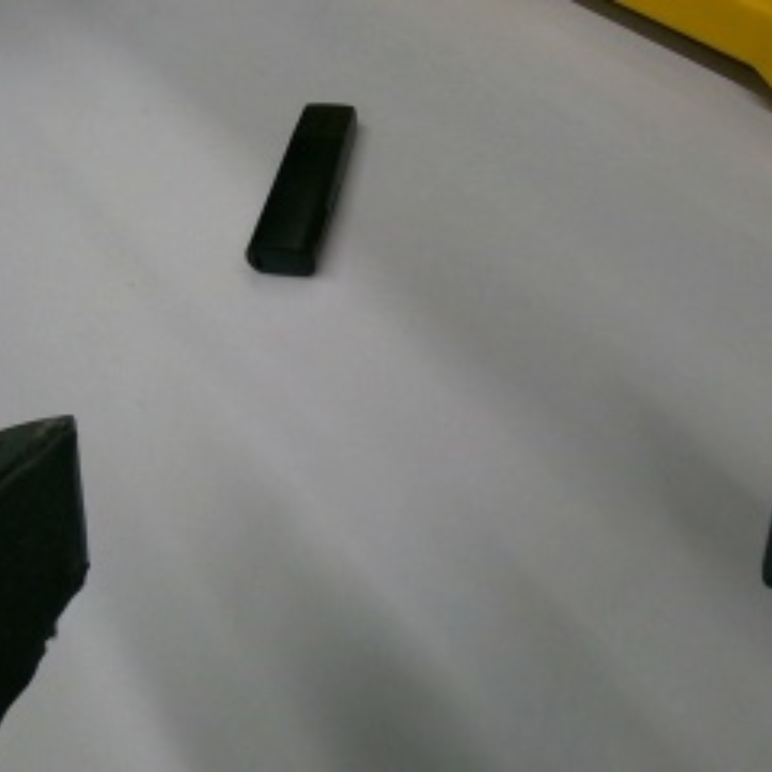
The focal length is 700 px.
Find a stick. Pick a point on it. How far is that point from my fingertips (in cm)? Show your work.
Where the fingertips would meet: at (408, 426), depth ≈ 11.2 cm
Stick: at (307, 191), depth ≈ 18.8 cm
Ahead = object depth - fingertip depth = 18.8 - 11.2 = 7.6 cm
Right of the fingertips ≈ -2.1 cm
Down from the fingertips ≈ -5.9 cm
Straight-line distance = sqrt(ahead^2 + right^2 + down^2) = sqrt(7.6^2 + (-2.1)^2 + (-5.9)^2) = 9.8 cm
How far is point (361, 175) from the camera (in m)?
0.20
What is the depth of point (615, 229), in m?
0.18
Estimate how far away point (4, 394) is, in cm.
17.3
